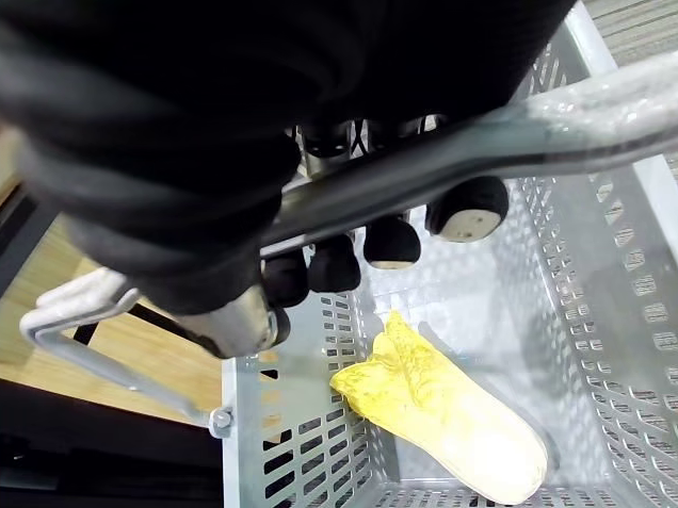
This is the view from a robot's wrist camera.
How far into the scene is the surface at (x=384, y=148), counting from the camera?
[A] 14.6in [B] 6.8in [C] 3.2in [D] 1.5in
C
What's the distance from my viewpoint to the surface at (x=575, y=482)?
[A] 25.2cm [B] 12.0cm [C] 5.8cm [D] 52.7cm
A
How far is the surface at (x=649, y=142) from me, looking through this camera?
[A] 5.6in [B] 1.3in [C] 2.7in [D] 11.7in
C
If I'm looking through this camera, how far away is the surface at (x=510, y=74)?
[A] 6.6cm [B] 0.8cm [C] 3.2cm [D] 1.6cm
A
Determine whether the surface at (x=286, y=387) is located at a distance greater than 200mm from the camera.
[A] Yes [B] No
A
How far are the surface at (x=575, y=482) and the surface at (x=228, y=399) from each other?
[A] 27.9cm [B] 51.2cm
A
